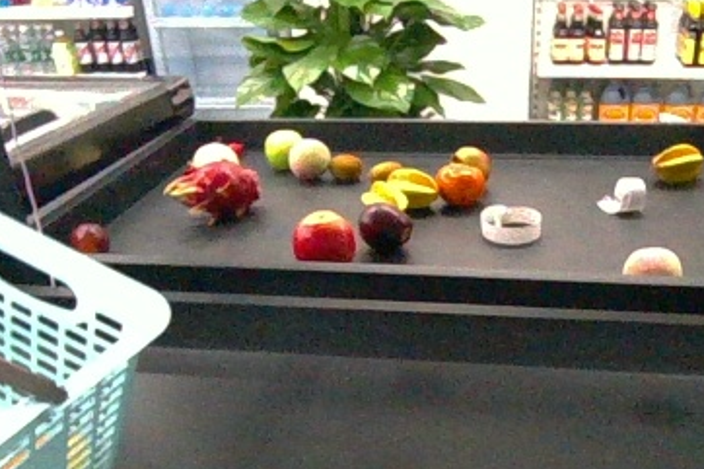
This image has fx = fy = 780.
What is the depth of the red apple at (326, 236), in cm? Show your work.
Physical size ≈ 8.9 cm
Opposite edges: (294, 236), (354, 236)
Apparent size = 354 − 294 = 60 px
Distance = focal length × physical size ÷ apparent size = 780 × 8.9 ÷ 60 = 115.7 cm
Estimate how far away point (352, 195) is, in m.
1.43
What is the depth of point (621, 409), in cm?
85.7
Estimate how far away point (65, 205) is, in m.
1.21
